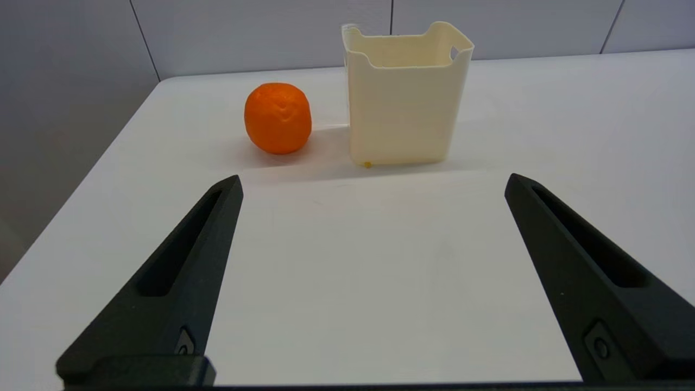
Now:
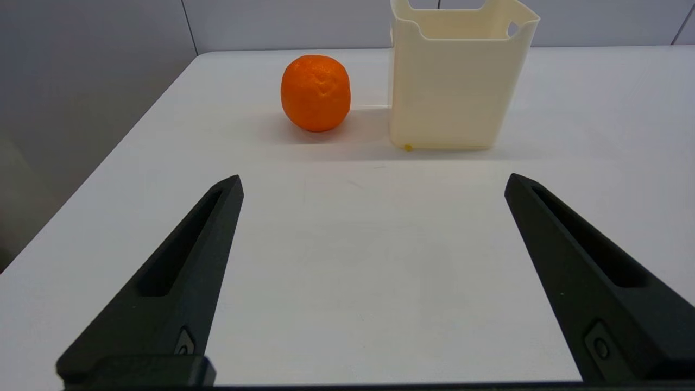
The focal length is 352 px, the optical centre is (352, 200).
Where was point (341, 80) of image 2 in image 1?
[301, 105]
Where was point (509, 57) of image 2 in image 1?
[450, 80]
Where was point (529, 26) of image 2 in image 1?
[466, 53]
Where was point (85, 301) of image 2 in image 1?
[64, 337]
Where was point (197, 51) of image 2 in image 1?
[159, 77]
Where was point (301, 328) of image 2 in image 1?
[276, 344]
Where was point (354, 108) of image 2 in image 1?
[315, 129]
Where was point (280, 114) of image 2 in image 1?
[245, 139]
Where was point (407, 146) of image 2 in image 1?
[367, 164]
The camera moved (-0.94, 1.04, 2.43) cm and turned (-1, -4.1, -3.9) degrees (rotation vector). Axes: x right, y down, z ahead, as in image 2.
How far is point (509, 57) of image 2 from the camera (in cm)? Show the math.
Same point in image 1: (450, 80)
Lens distortion: small
Without the rotation = (450, 80) rotated by (1, 4.1, 3.9) degrees = (487, 78)
Parallax in x = 487 - 509 = -22 px
Pixels from centre = 487 - 352 = 135 px
Depth = (focal length * move right - pixels from centre * move ahead) / parallax = (352 * (-0.94) - 135 * 2.43) / (-22) = (-330.88 - 328.05) / (-22) = -658.93 / (-22) = 30.0 cm
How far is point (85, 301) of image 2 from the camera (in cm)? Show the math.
Same point in image 1: (64, 337)
Lens distortion: small
Without the rotation = (64, 337) rotated by (1, 4.1, 3.9) degrees = (98, 305)
Parallax in x = 98 - 85 = 13 px
Pixels from centre = 98 - 352 = -254 px
Depth = (focal length * move right - pixels from centre * move ahead) / parallax = (352 * (-0.94) - (-254) * 2.43) / 13 = (-330.88 - (-617.22)) / 13 = 286.34 / 13 = 22.0 cm
